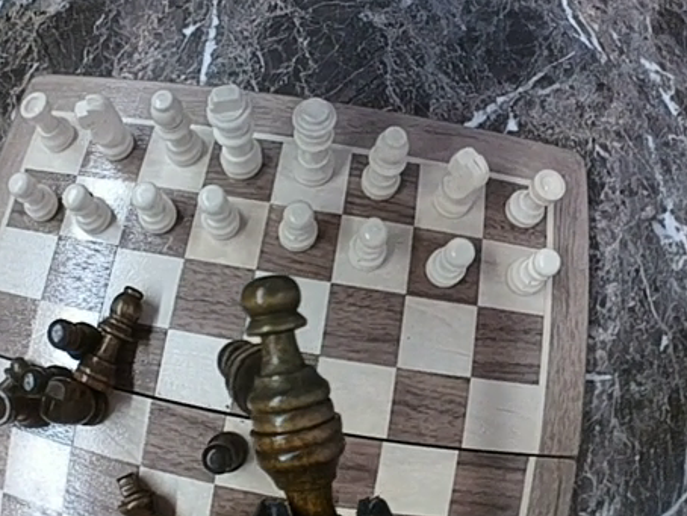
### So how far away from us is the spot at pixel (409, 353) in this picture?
20.2 centimetres

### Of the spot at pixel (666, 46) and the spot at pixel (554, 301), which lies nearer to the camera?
The spot at pixel (554, 301)

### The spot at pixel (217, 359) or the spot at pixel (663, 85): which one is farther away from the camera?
The spot at pixel (663, 85)

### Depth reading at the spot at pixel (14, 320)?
19.3 centimetres

